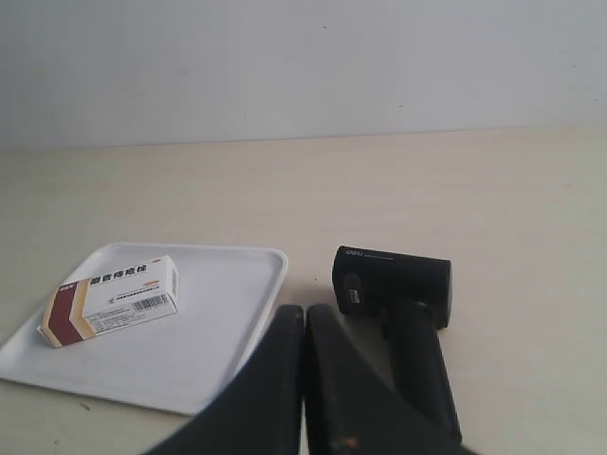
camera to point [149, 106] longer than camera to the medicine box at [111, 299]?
yes
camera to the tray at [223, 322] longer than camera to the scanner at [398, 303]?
yes
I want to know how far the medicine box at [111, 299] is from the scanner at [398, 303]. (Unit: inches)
I'd say 10.5 in.
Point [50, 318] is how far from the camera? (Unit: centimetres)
43.8 cm from the camera.
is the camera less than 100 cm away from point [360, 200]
yes
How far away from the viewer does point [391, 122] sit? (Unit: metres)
Depth: 0.647 m.
